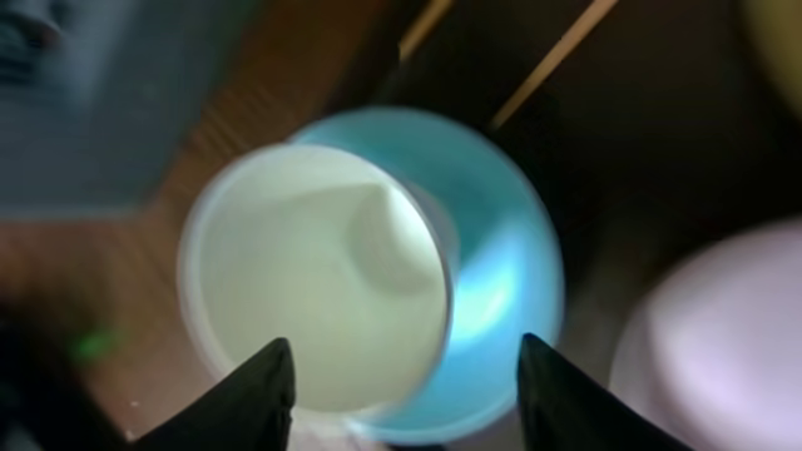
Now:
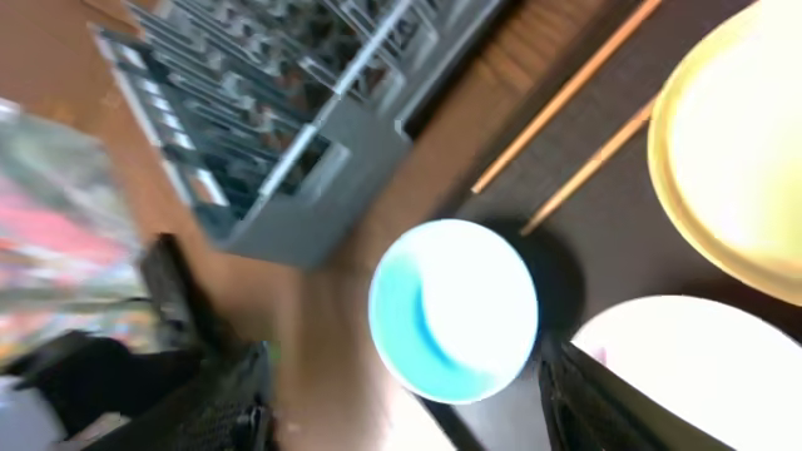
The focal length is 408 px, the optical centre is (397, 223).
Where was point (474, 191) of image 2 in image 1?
[396, 51]
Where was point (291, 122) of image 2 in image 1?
out of view
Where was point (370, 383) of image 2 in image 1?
hidden
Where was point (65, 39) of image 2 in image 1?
out of view
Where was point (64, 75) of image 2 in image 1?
out of view
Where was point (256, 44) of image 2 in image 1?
out of view
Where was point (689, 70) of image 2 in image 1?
out of view
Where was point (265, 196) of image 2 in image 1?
out of view
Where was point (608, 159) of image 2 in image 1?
out of view
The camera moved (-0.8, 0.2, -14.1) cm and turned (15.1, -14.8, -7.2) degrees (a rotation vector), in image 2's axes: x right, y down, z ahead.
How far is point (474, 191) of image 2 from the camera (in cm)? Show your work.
Same point in image 1: (396, 51)
Lens distortion: small
With the camera's turn undone = (396, 51) rotated by (-15.1, 14.8, 7.2) degrees = (515, 171)
Parallax in x = 515 - 474 = 41 px
Pixels from centre = 515 - 397 = 118 px
Depth = (focal length * move right - pixels from centre * move ahead) / parallax = (408 * (-0.8) - 118 * (-14.1)) / 41 = (-326.4 - (-1663.8)) / 41 = 1337.4 / 41 = 32.6 cm
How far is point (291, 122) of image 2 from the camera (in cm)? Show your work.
Same point in image 1: out of view, so can't triangulate
Estimated depth ≈ 42.6 cm
